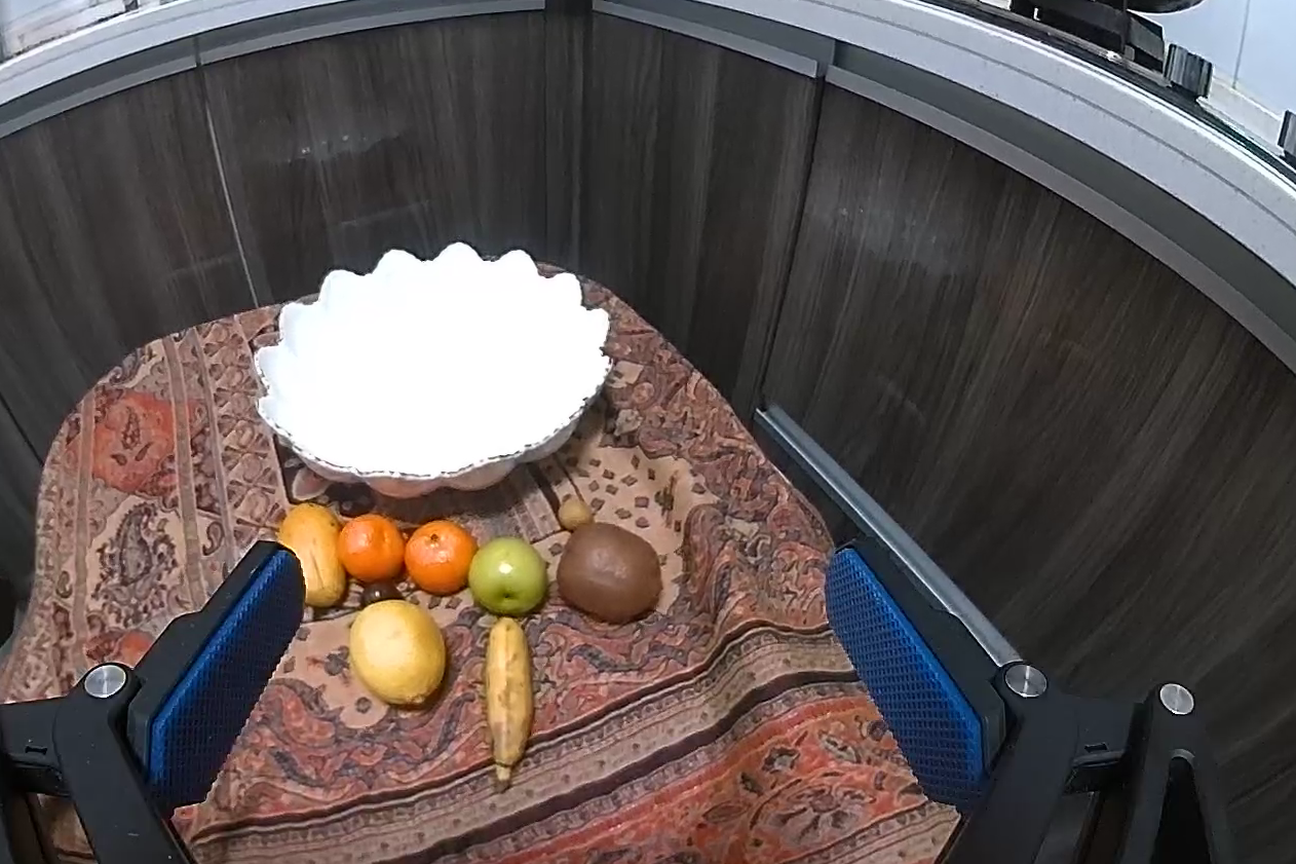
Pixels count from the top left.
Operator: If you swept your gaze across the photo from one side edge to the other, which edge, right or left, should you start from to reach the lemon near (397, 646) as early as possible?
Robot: Left.
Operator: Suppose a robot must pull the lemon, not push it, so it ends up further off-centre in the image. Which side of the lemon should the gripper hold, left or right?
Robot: Left.
